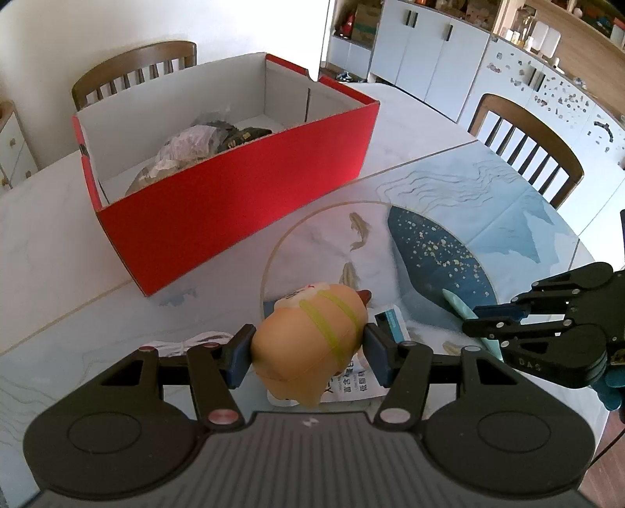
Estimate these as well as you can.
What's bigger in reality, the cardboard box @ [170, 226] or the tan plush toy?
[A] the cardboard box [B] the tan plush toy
[A]
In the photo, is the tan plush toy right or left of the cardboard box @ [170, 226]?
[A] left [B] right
[B]
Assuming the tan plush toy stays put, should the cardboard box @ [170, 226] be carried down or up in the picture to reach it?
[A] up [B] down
[B]
